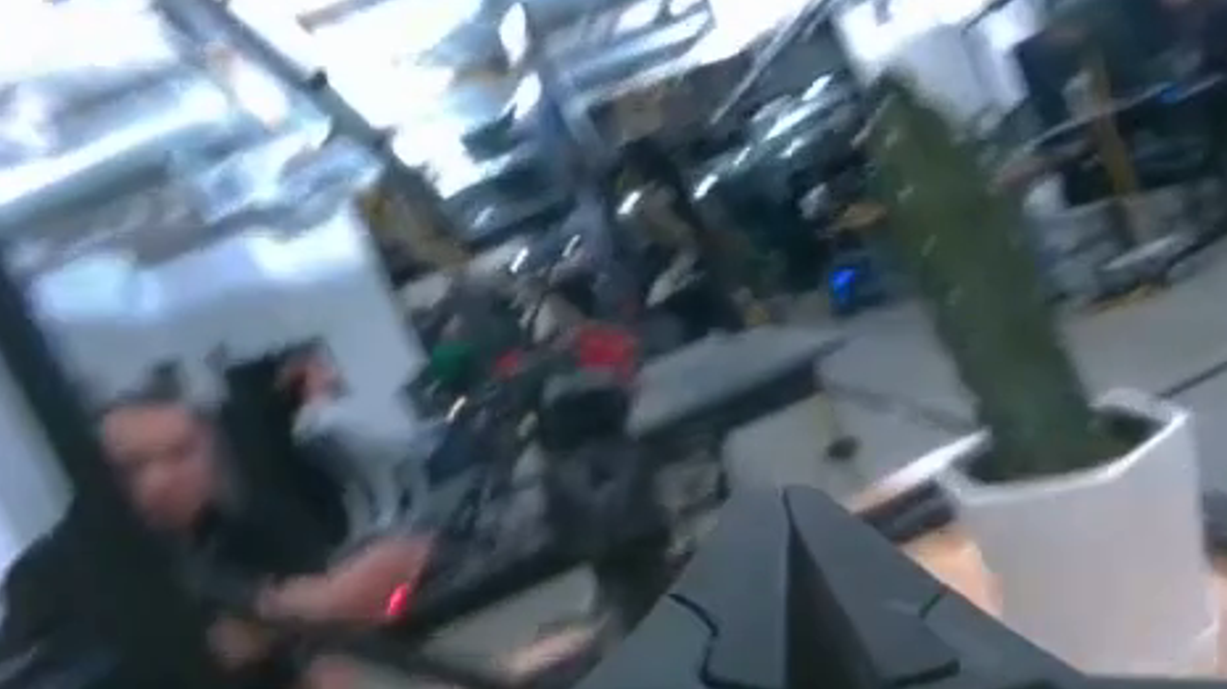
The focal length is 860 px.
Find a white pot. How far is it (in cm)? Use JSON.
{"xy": [1091, 534], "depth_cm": 44.5}
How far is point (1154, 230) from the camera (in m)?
4.951
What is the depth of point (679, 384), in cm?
122.0
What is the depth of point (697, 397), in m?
1.102
